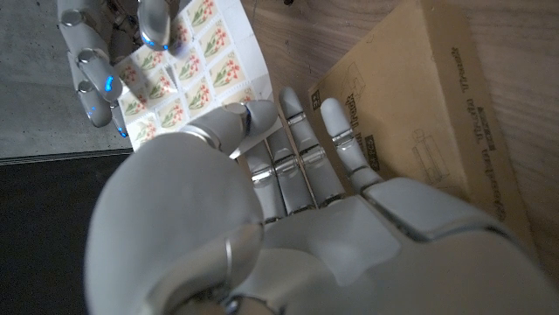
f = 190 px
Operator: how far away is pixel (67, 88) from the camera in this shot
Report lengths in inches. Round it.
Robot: 28 inches.
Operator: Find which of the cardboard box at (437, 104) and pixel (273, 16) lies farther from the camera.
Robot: Pixel (273, 16).
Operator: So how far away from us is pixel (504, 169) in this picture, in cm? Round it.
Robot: 14 centimetres.
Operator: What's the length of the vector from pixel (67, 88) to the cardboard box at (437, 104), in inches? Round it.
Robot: 42 inches.
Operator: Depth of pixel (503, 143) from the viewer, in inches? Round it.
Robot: 6 inches.
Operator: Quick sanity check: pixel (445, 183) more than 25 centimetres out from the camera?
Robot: No.
